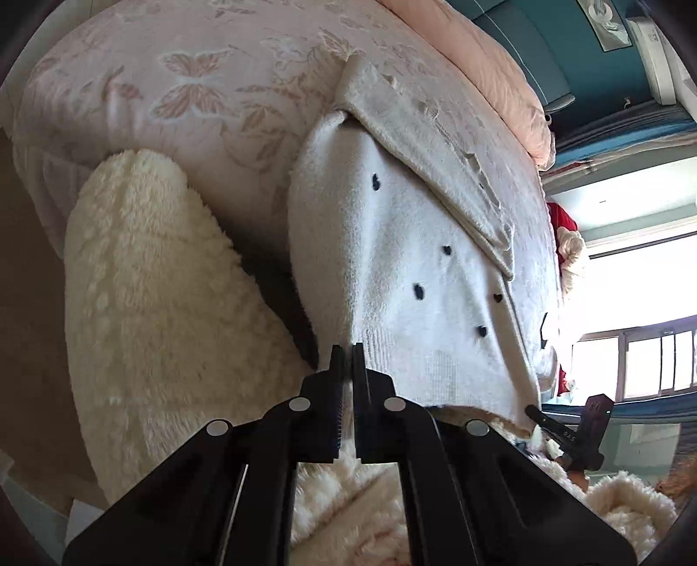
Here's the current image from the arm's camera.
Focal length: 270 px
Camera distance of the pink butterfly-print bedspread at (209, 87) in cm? about 19.1 cm
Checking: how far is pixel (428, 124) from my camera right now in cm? about 39.2 cm
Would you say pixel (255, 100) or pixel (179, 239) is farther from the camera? pixel (255, 100)
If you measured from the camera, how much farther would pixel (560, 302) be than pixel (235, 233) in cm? about 78.5 cm
